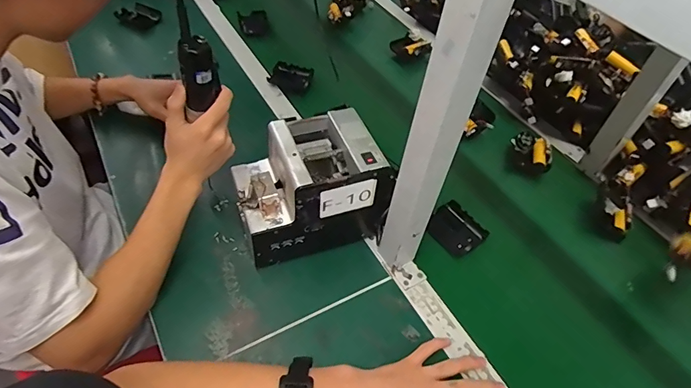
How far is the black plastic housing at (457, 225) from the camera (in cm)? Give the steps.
Edges: (434, 211), (475, 248)
Real size ≈ 8.5 cm
Size in the image = sqrt((475 - 434)^2 + (248 - 211)^2) = 55 px
Focal length ≈ 430 px
Depth = focal length * real size / size in the image = 430 * 8.5 / 55 = 66.5 cm
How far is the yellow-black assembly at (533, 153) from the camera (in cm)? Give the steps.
Edges: (531, 132), (531, 175)
Real size ≈ 7.9 cm
Size in the image = 175 - 132 = 43 px
Depth = focal length * real size / size in the image = 430 * 7.9 / 43 = 79.0 cm
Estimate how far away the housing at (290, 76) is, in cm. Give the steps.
Edges: (267, 78), (309, 88)
Real size ≈ 8.7 cm
Size in the image = sqrt((309 - 267)^2 + (88 - 78)^2) = 43 px
Depth = focal length * real size / size in the image = 430 * 8.7 / 43 = 87.0 cm
